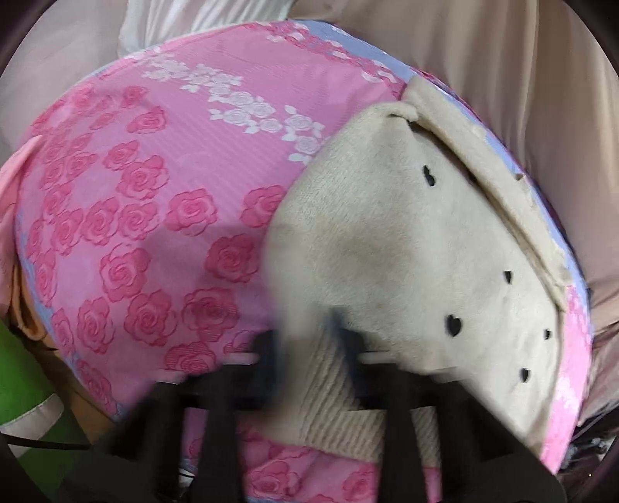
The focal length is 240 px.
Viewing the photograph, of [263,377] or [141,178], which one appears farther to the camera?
[141,178]

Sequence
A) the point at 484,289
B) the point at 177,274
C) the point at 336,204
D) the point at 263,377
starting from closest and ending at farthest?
1. the point at 263,377
2. the point at 177,274
3. the point at 336,204
4. the point at 484,289

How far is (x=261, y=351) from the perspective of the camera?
84 mm

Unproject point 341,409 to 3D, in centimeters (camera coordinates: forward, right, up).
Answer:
(9.4, 1.5, -7.5)

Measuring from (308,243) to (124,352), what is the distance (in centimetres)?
12.3

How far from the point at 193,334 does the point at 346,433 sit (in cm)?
9.3

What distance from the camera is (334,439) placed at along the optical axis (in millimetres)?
90

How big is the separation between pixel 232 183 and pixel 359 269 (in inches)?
3.95

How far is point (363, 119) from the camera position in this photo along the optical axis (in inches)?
7.11

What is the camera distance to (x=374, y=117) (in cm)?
18.6

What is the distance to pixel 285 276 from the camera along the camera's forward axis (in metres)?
0.124

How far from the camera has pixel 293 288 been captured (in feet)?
0.400

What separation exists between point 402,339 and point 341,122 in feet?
0.648

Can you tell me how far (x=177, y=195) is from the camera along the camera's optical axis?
0.135 metres

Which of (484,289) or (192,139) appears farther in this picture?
(484,289)

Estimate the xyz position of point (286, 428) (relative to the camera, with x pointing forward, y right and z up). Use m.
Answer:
(0.092, -0.011, -0.086)

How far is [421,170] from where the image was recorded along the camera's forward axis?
0.177 m

